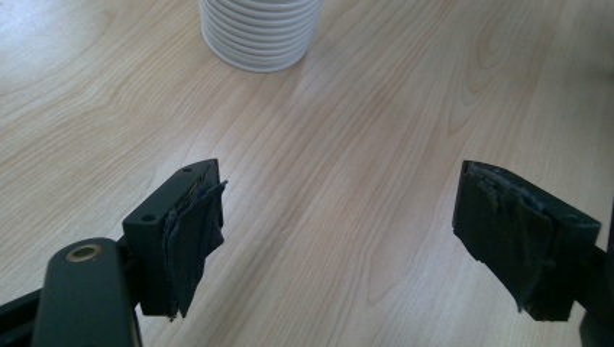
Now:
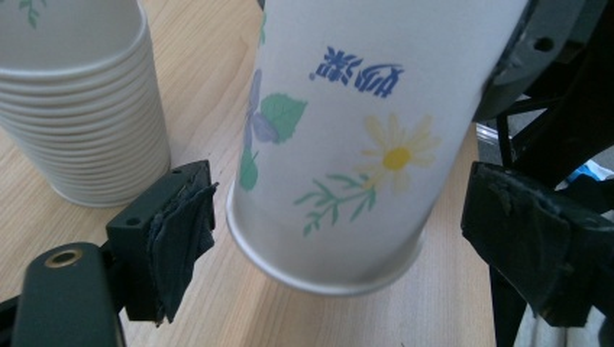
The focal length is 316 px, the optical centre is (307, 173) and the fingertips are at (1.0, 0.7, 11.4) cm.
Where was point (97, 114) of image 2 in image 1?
out of view
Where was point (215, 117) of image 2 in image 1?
[354, 15]
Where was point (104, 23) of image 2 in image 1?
out of view
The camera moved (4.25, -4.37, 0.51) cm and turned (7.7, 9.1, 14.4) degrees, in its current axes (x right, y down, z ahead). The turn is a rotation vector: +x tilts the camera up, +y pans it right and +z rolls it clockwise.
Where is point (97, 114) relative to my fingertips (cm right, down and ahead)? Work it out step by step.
Same point in image 1: out of view, so can't triangulate
Depth ≈ 13.5 cm
Right of the camera ≈ -9.1 cm
Down from the camera ≈ -2.6 cm
From the fingertips = (right, down, depth) − fingertips = (-9.1, -2.6, 13.5) − (1.0, 0.7, 11.4) = (-10.1, -3.3, 2.1) cm
Would closing now pinch that exact spot? no
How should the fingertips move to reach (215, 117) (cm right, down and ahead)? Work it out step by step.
Same point in image 1: (354, 15)
Lens distortion: small
Corrected for the turn = (354, 15) rotated by (-7.7, -9.1, -14.4) degrees = (270, 65)
Disparity in x = 270 − 215 = 55 px
Pixels from centre = 270 − 307 = -37 px
Depth = (focal length × move right − pixels from centre × move ahead) / disparity = (316 × 4.25 − (-37) × 0.51) / 55 = (1343 − (-18.87)) / 55 = 1361.87 / 55 = 24.8 cm
Right of the camera = (x − centre x) × depth / focal length = (215 − 307) × 24.8 / 316 = -7.2 cm
Down from the camera = (y − centre y) × depth / focal length = (117 − 173) × 24.8 / 316 = -4.4 cm
From the fingertips = (right, down, depth) − fingertips = (-7.2, -4.4, 24.8) − (1.0, 0.7, 11.4) = (-8.2, -5.1, 13.4) cm
Would closing now pinch that exact spot? no
